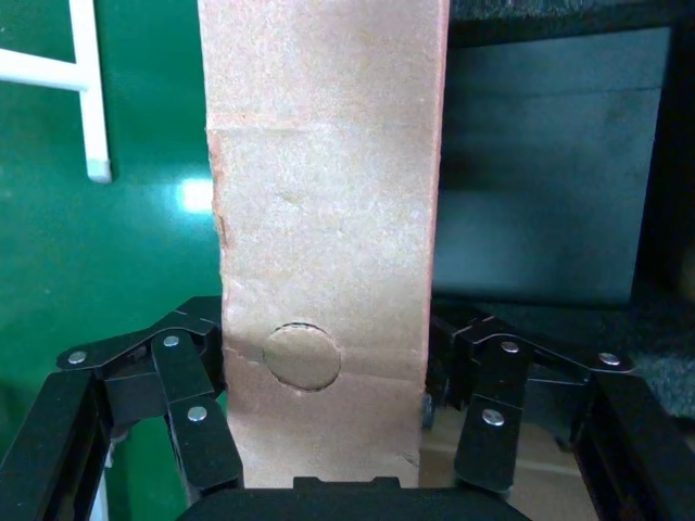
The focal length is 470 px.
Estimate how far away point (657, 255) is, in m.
0.406
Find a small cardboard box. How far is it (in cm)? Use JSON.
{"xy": [325, 271], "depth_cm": 12.0}
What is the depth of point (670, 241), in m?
0.388
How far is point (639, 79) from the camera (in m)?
0.322
